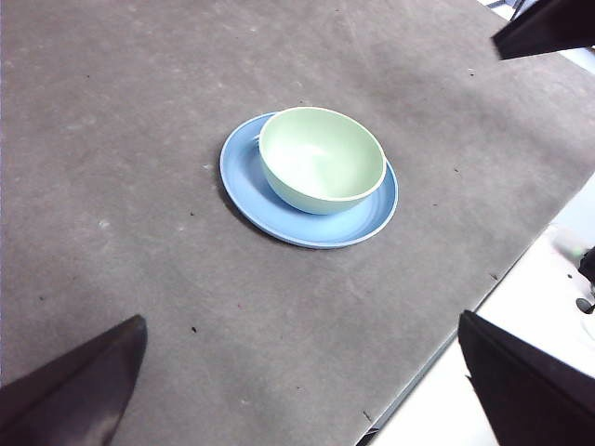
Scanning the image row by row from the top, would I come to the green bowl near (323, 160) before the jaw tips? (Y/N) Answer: Y
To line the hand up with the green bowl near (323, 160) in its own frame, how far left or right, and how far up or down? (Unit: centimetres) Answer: 2.1 cm right and 3.6 cm down
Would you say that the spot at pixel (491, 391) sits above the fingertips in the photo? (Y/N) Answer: N
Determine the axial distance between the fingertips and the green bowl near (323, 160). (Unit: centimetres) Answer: 40.0 cm
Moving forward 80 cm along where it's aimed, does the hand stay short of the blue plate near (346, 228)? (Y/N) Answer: N
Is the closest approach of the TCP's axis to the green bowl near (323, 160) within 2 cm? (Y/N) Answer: N
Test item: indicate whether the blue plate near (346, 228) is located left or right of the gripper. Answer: right
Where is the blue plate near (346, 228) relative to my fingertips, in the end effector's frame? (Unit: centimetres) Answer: 4.4 cm right, 9.2 cm down and 31.7 cm forward
